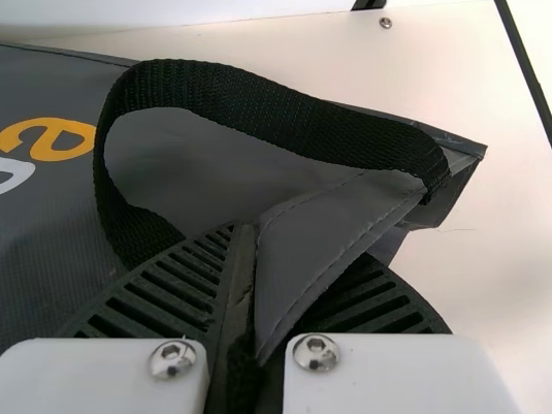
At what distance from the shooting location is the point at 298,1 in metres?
0.39

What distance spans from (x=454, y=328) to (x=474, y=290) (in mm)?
43

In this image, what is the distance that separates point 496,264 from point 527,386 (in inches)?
4.65

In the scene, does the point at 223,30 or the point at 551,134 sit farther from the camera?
the point at 551,134

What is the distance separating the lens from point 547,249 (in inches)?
16.24

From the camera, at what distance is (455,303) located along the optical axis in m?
0.38

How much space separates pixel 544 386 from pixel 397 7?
1.376 ft

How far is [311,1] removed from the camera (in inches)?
15.46

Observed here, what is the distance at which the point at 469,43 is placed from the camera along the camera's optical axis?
445mm

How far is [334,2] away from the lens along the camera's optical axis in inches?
15.87

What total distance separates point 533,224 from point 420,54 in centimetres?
22.1

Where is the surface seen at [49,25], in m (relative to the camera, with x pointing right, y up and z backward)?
(-0.191, 0.153, -0.341)

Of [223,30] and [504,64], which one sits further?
[504,64]

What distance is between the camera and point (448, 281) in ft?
1.26

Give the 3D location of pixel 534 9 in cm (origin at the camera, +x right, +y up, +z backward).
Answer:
(32.3, 24.6, -47.6)

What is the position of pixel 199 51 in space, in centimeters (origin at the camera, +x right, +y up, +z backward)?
(-7.1, 14.6, -37.7)

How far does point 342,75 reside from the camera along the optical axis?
40.3 centimetres

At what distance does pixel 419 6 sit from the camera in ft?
1.44

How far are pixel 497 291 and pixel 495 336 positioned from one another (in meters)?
0.04
